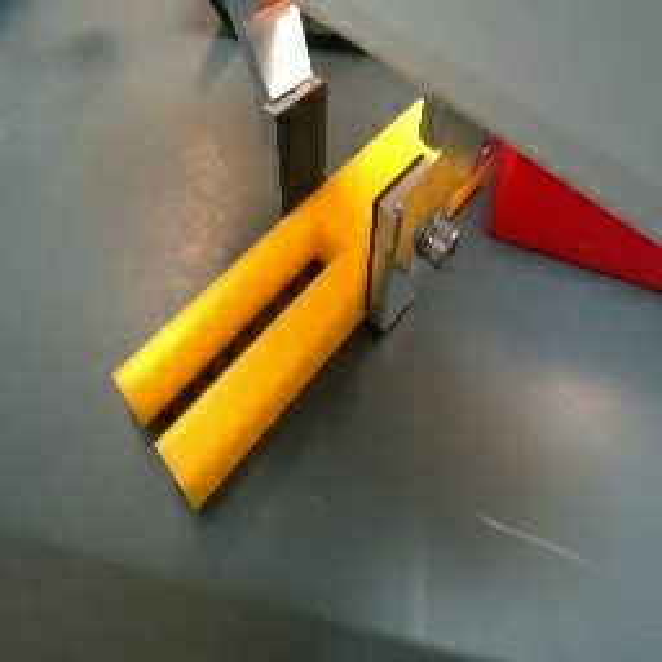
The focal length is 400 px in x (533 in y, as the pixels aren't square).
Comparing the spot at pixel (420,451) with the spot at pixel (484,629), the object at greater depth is the spot at pixel (420,451).
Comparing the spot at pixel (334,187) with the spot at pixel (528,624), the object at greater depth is the spot at pixel (334,187).
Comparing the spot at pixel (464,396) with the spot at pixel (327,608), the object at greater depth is the spot at pixel (464,396).
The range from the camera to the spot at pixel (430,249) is 4.4 inches.
